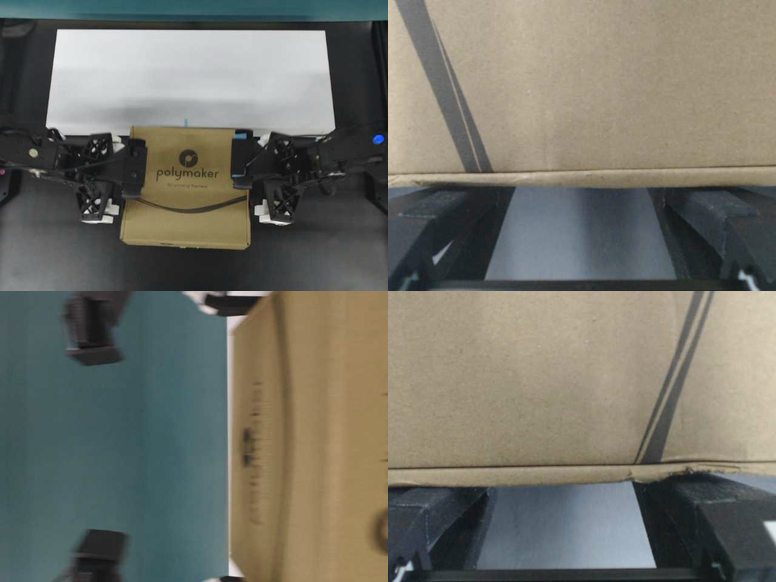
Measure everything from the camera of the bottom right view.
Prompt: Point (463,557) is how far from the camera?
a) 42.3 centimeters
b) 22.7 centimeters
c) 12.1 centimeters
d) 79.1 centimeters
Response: c

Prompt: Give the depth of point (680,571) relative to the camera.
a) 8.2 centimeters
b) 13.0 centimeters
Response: a

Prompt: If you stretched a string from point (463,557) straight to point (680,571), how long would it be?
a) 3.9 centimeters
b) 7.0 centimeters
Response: b

